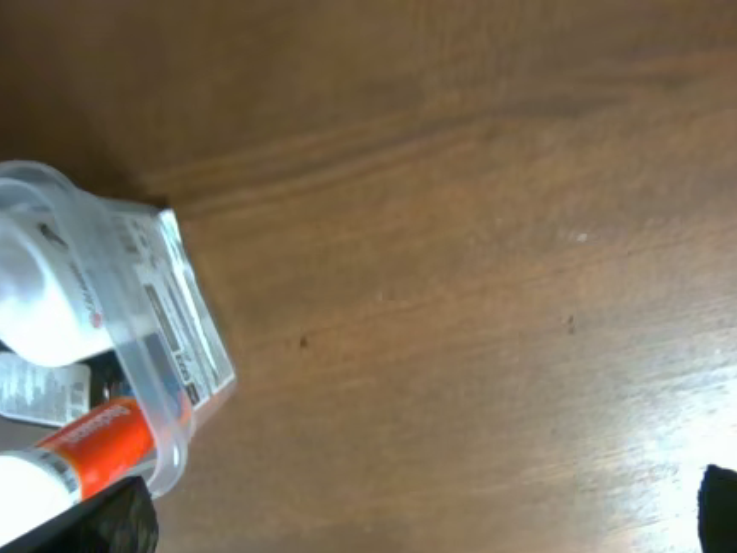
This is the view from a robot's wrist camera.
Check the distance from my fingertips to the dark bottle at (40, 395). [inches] 10.0 inches.
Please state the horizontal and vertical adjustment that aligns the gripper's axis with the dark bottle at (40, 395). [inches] Left by 7.2 inches; down by 3.3 inches.
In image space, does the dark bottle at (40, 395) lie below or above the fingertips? Above.
